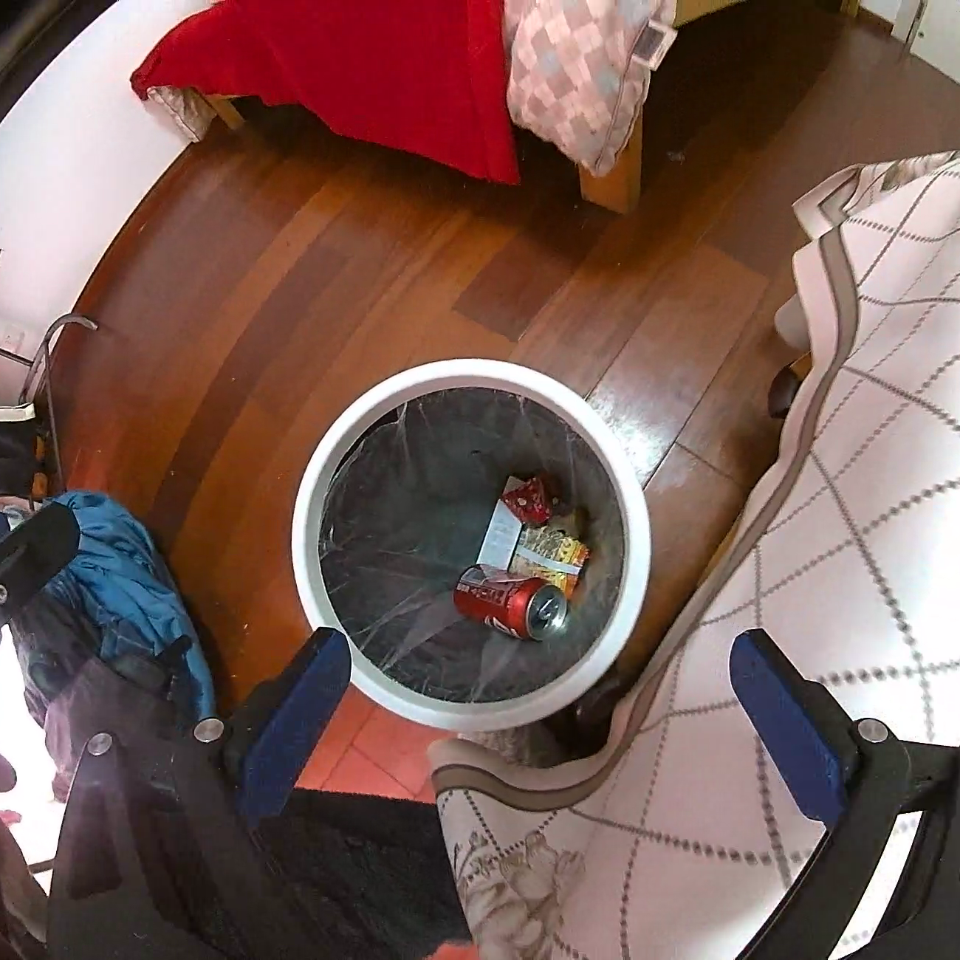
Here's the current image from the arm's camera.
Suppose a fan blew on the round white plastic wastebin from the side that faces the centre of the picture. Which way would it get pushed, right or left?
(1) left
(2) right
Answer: 1
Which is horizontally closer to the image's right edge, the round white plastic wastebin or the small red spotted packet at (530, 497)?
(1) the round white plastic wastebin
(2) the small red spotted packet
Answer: 2
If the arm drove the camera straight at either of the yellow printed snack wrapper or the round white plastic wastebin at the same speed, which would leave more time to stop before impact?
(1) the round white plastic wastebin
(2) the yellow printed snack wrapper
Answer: 2
